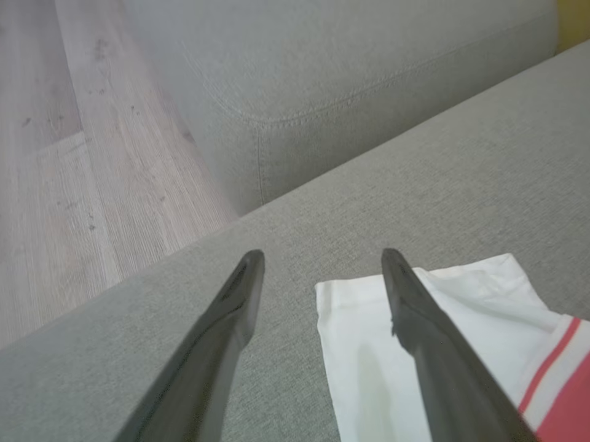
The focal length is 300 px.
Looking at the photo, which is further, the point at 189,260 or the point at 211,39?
the point at 211,39

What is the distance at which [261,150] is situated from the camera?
0.349m

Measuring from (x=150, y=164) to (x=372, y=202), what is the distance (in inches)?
27.32

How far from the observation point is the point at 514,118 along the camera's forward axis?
261 mm

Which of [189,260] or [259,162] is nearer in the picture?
[189,260]

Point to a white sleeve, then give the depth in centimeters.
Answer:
(370, 344), 16.9 centimeters

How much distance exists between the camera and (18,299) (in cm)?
62.9

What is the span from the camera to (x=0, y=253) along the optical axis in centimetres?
69.1

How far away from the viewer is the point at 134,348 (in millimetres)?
197

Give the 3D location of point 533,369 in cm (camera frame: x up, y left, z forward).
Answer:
(-8.0, -12.8, 14.4)

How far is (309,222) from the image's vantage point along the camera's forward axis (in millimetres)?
233

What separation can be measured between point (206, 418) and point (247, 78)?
36.4 cm

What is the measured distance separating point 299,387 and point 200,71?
37.9 centimetres

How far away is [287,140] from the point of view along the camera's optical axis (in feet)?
1.121

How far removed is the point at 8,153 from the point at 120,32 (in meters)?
0.564

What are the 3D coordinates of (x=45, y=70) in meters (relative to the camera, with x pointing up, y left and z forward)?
(0.491, 0.814, 1.028)

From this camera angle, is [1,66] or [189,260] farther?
[1,66]

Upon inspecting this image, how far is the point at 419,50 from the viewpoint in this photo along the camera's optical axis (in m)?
0.363
